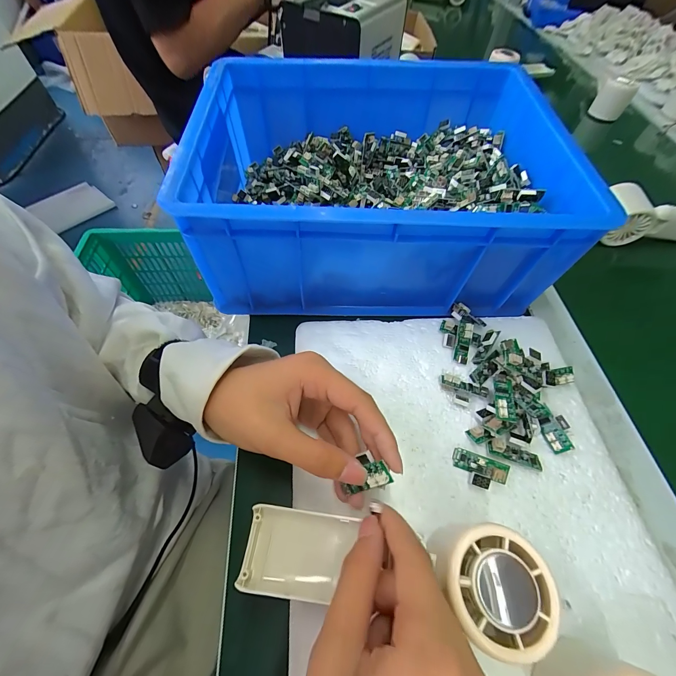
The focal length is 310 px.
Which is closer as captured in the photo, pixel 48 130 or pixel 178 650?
pixel 178 650

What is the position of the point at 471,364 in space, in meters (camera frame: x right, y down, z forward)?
(0.122, 0.024, 0.283)

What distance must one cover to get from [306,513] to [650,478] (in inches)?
10.73

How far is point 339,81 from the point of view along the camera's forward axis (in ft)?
1.122

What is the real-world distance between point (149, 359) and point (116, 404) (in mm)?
76

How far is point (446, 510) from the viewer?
0.220m

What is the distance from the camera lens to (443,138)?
371 millimetres

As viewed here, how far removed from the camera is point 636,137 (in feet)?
2.061

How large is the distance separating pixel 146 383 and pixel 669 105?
1.003 metres

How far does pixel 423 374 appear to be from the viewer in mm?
279

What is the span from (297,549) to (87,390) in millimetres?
205

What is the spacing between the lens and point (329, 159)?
335 millimetres

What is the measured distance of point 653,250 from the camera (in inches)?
16.30

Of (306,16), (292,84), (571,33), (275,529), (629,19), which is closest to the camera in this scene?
(275,529)

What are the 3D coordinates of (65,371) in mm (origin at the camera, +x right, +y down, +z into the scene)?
(-199, 25, 227)

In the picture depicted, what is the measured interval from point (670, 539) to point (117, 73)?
1.419 meters

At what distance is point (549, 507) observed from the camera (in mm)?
224

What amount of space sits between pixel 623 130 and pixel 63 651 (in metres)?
1.068

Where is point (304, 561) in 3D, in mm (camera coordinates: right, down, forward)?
(-20, 134, 185)

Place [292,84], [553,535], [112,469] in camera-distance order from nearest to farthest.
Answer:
[553,535]
[112,469]
[292,84]

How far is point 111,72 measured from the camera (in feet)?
2.930

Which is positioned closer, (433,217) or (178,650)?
(433,217)

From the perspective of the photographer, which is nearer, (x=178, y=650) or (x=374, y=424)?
(x=374, y=424)
